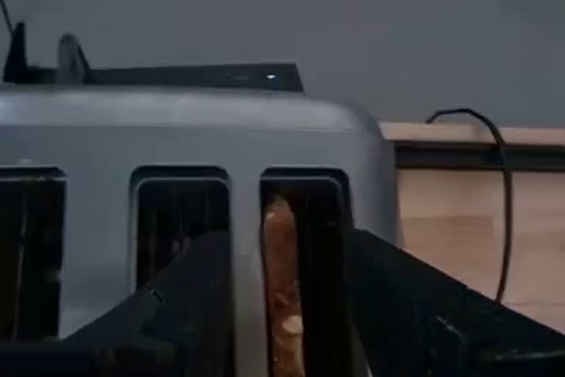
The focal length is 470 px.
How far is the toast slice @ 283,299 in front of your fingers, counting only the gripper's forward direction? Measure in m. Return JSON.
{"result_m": 0.040}
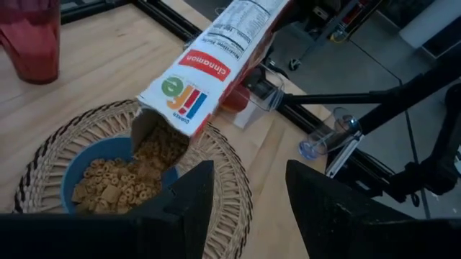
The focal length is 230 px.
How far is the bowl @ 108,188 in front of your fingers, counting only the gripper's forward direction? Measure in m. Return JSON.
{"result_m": 0.196}
